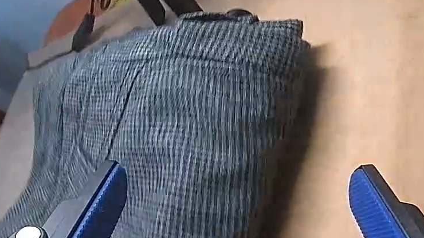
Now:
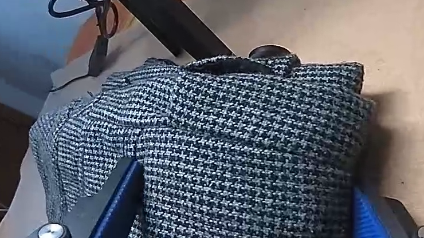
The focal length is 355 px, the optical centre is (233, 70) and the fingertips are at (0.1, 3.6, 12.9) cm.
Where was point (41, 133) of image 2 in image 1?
[44, 81]
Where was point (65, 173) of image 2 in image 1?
[67, 113]
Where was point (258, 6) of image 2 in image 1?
out of view
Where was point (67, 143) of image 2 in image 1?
[74, 85]
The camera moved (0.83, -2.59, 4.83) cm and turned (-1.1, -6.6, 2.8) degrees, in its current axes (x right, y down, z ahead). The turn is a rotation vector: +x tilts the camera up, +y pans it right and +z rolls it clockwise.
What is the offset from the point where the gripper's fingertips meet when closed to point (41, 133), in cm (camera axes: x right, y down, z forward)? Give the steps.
Match in image 1: (44, 81)
Lens distortion: noticeable, but triangulation still works here
Without the rotation = (44, 81) rotated by (1.1, 6.6, -2.8) degrees = (94, 82)
Parallax in x = 94 − 41 = 53 px
Pixels from centre = 94 − 233 = -139 px
Depth = (focal length × move right − pixels from centre × move ahead) ÷ parallax = (355 × 0.83 − (-139) × 4.83) ÷ 53 = (294.65 − (-671.37)) ÷ 53 = 966.02 ÷ 53 = 18.2 cm
Right of the camera ≈ -11.1 cm
Down from the camera ≈ 3.7 cm
From the fingertips = (right, down, depth) − fingertips = (-11.1, 3.7, 18.2) − (0.1, 3.6, 12.9) = (-11.2, 0.1, 5.3) cm
Between the fingers? no
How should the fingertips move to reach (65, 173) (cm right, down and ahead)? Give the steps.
Match in image 1: (67, 113)
Lens distortion: too large to triangulate
Depth ≈ 15.7 cm
Right of the camera ≈ -8.4 cm
Down from the camera ≈ 5.2 cm
From the fingertips = (right, down, depth) − fingertips = (-8.4, 5.2, 15.7) − (0.1, 3.6, 12.9) = (-8.5, 1.6, 2.8) cm
Between the fingers? no
